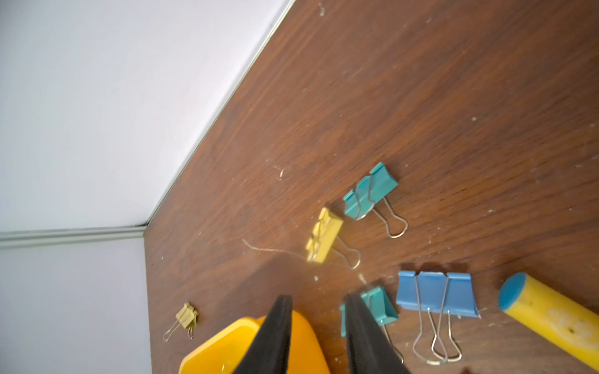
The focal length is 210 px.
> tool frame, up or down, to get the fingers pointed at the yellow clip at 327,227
down
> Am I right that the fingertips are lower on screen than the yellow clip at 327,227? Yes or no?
yes
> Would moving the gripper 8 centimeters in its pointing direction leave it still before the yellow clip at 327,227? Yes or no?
yes
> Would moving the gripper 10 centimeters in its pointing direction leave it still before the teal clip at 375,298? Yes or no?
no
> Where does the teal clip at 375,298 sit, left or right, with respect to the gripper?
right
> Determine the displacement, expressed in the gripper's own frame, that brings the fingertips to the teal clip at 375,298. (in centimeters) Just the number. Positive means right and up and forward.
(+5.9, -7.6, +6.4)
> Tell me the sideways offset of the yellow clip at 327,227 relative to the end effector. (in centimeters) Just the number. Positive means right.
+2.0
